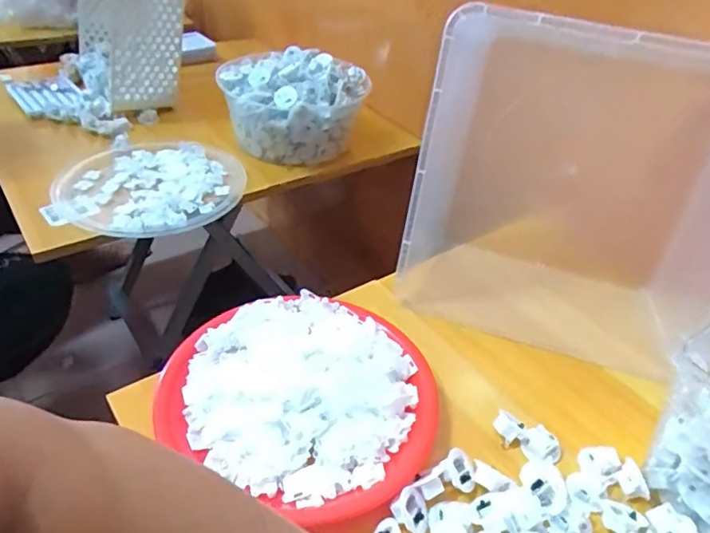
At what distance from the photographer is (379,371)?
0.482m

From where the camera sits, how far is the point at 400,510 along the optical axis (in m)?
0.401

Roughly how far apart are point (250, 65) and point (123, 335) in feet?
2.133

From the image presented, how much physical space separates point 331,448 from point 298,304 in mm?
156

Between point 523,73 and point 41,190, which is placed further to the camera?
point 41,190

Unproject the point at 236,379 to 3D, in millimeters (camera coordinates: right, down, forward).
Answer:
(-103, 98, 480)

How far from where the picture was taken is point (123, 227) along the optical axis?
64.4 centimetres

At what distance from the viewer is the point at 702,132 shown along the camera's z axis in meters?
0.564

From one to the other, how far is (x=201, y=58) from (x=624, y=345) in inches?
36.92

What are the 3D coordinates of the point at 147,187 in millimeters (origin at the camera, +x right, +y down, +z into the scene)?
(-270, -104, 722)

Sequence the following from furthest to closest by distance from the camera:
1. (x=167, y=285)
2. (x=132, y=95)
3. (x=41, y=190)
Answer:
(x=167, y=285)
(x=132, y=95)
(x=41, y=190)

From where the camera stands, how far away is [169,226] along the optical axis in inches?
26.24

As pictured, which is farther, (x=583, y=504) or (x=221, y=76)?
(x=221, y=76)

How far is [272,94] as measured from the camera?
2.597 ft

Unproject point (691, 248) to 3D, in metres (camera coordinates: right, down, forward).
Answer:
(0.367, -0.020, 0.604)

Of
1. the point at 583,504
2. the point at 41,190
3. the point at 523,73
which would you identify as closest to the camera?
the point at 583,504

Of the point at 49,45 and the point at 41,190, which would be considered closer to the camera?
the point at 41,190

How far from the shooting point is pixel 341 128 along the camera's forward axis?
0.830 meters

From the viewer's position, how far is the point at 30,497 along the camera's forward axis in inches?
8.65

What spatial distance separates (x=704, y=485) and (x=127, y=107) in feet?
2.883

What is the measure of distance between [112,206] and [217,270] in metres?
0.543

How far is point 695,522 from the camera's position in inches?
16.42

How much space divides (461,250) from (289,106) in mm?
321
